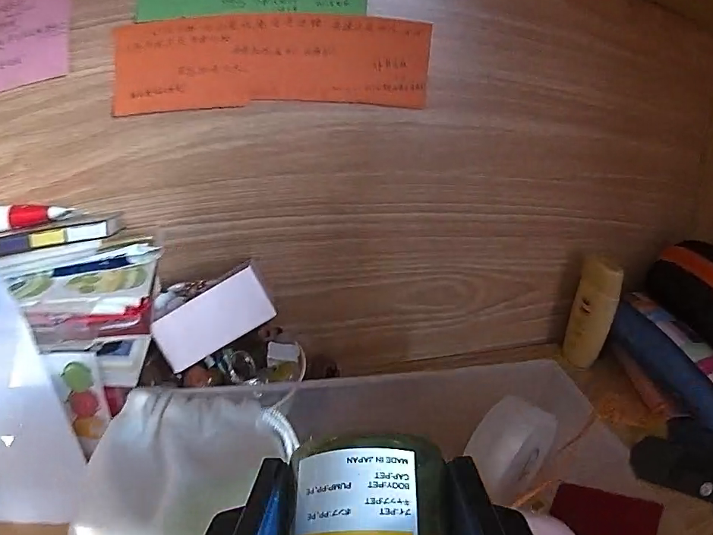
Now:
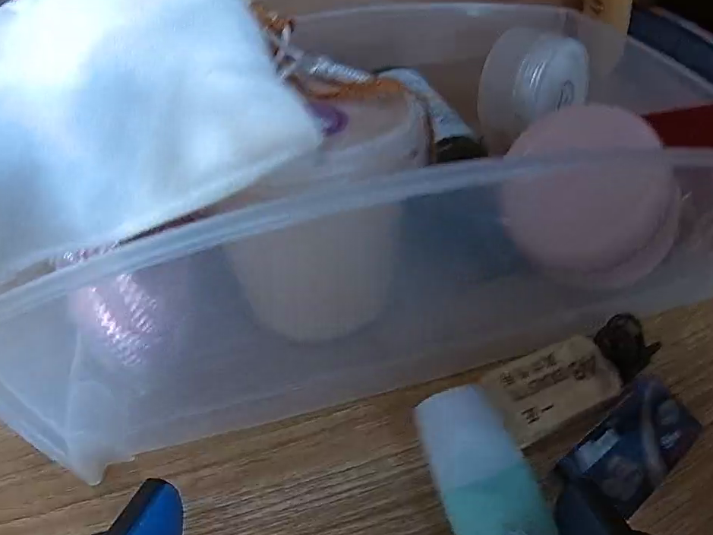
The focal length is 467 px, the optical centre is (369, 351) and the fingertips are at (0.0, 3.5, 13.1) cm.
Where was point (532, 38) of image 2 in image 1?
[515, 409]
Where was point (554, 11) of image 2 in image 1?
[540, 366]
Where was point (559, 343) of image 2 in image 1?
out of view
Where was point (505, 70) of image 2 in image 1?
[485, 449]
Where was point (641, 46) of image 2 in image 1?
[602, 415]
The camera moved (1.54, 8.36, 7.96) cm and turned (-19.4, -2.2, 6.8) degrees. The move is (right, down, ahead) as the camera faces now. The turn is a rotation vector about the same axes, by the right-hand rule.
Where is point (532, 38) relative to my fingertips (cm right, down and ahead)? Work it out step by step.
Same point in image 1: (515, 409)
Lens distortion: too large to triangulate
Depth by eye ≈ 16.6 cm
Right of the camera ≈ 7.3 cm
Down from the camera ≈ -14.1 cm
Offset = (right, down, depth) − fingertips = (7.3, -14.1, 16.6) − (0.0, 3.5, 13.1) = (7.3, -17.6, 3.5) cm
If I closed now, would that point be between the fingertips? no
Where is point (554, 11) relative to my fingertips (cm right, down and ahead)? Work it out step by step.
Same point in image 1: (540, 366)
Lens distortion: too large to triangulate
Depth by eye ≈ 18.3 cm
Right of the camera ≈ 9.8 cm
Down from the camera ≈ -17.9 cm
Offset = (right, down, depth) − fingertips = (9.8, -17.9, 18.3) − (0.0, 3.5, 13.1) = (9.8, -21.4, 5.2) cm
If I closed now, would that point be between the fingertips? no
